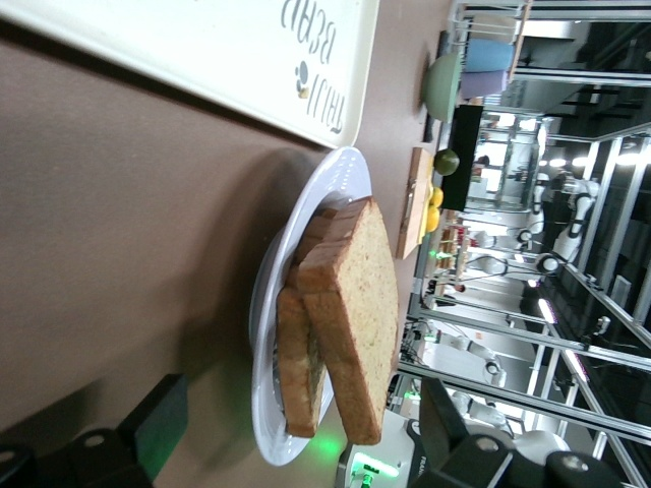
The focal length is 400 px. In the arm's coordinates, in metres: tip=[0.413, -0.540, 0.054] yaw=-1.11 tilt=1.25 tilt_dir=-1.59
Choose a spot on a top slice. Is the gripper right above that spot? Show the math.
Top slice: pixel (356, 316)
Where the gripper would land: (179, 359)
Error right in the image: about 0.056 m
Error up in the image: about 0.000 m
Image right, in the arm's axes = (cos(yaw), sin(yaw)) = (cos(-1.11), sin(-1.11)) = (0.445, -0.896)
Image up, in the arm's axes = (-sin(yaw), cos(yaw)) = (0.896, 0.445)
Move = error right * image right + error up * image up = 0.056 * (0.445, -0.896) + 0.000 * (0.896, 0.445) = (0.025, -0.050) m
New position = tip + move = (0.413, -0.540) + (0.025, -0.050) = (0.438, -0.590) m
Length of the move = sqrt(0.025^2 + (-0.050)^2) = 0.056 m
Lined up (within 0.02 m)? 0.056 >= 0.02, so no
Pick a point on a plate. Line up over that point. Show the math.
Plate: pixel (267, 306)
Where the gripper would land: (179, 359)
Error right in the image: about 0.030 m
Error up in the image: about 0.018 m
Image right, in the arm's axes = (cos(yaw), sin(yaw)) = (cos(-1.11), sin(-1.11)) = (0.445, -0.896)
Image up, in the arm's axes = (-sin(yaw), cos(yaw)) = (0.896, 0.445)
Move = error right * image right + error up * image up = 0.030 * (0.445, -0.896) + 0.018 * (0.896, 0.445) = (0.029, -0.019) m
New position = tip + move = (0.413, -0.540) + (0.029, -0.019) = (0.442, -0.559) m
Length of the move = sqrt(0.029^2 + (-0.019)^2) = 0.035 m
Lined up before moving (within 0.02 m)? 0.035 >= 0.02, so no
